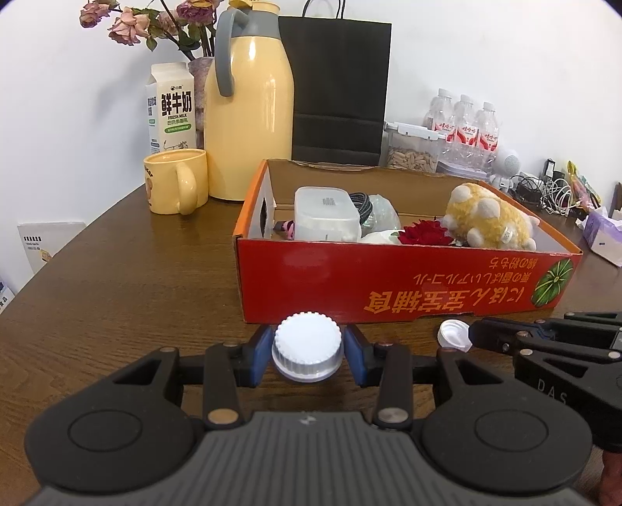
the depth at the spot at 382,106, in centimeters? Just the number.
47.0

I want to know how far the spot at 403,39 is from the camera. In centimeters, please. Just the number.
48.7

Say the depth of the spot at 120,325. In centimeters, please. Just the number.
19.3

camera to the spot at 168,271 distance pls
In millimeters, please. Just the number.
261

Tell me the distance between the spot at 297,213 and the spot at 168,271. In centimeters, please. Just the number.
15.7

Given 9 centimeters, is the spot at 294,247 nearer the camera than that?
No.

